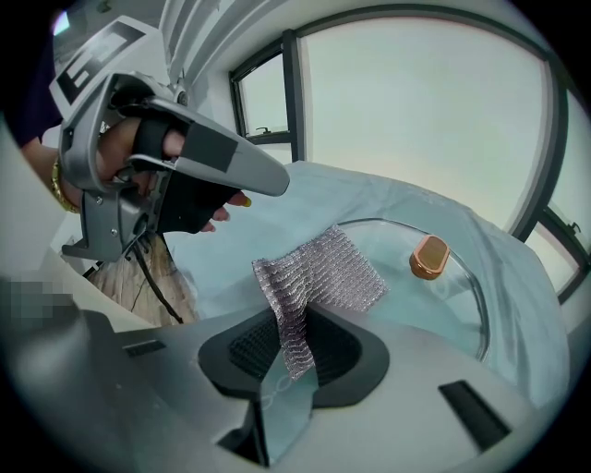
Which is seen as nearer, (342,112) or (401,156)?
(401,156)

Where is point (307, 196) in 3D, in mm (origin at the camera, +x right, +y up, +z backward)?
(39, 113, -394)

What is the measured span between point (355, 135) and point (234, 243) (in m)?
1.012

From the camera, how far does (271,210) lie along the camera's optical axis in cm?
34.2

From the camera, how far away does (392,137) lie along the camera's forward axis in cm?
62.7

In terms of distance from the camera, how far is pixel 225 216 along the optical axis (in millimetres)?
111

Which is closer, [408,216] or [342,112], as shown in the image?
[408,216]

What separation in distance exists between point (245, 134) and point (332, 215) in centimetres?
182.0

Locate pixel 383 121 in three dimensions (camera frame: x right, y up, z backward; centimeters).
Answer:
(53.5, 68.2, -61.0)

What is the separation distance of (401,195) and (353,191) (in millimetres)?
169

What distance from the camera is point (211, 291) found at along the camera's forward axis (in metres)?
0.173

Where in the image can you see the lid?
(444, 305)

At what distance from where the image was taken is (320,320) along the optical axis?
0.082m

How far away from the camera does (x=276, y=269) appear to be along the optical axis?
97mm

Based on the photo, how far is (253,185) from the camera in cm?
8.4

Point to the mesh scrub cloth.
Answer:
[319, 273]

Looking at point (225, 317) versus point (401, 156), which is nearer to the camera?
point (225, 317)

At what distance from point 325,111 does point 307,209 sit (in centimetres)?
98.5

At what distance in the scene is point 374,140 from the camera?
714 mm

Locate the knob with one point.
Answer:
[428,256]
